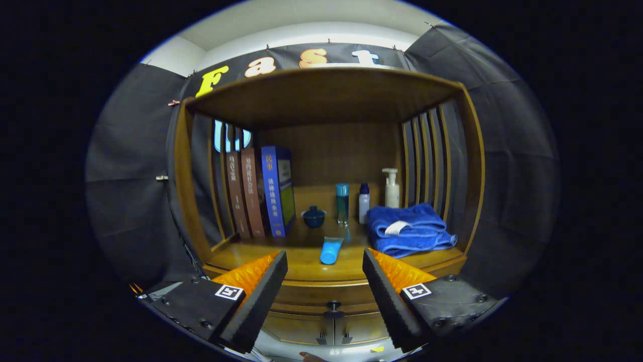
The distance from the countertop at pixel (301, 261) to point (266, 153) is 12 in.
The drawer knob at pixel (333, 305) lies at a distance from the folded blue towel at pixel (408, 229) of about 9 in.
The camera sees the blue tube at pixel (331, 250) at a depth of 12 in.
The z-distance from the camera to the white pump bottle at pixel (391, 189) is 19 in.
Relative to the camera, the countertop at pixel (301, 261) sits at a depth of 12 in.
